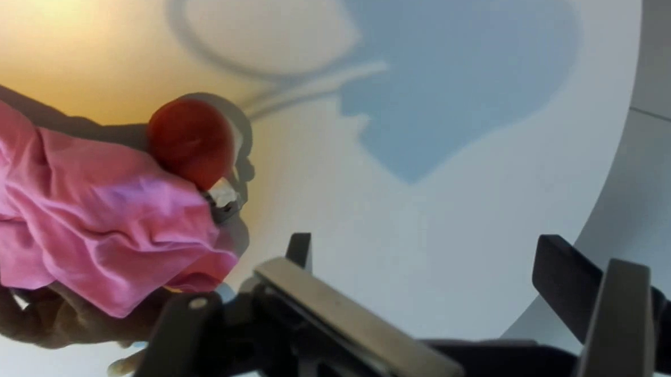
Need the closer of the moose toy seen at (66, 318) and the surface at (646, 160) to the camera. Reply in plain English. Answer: The nearer to the camera, of the moose toy seen at (66, 318) and the surface at (646, 160), is the moose toy seen at (66, 318).
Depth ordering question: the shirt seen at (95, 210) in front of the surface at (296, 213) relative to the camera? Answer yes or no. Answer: yes
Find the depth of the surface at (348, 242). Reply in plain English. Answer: Relative to the camera, the surface at (348, 242) sits at a depth of 51.0 centimeters.
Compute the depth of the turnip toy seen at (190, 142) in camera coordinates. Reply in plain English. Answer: The range from the camera to the turnip toy seen at (190, 142) is 34.6 centimeters.
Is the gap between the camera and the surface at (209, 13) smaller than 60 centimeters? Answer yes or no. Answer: yes
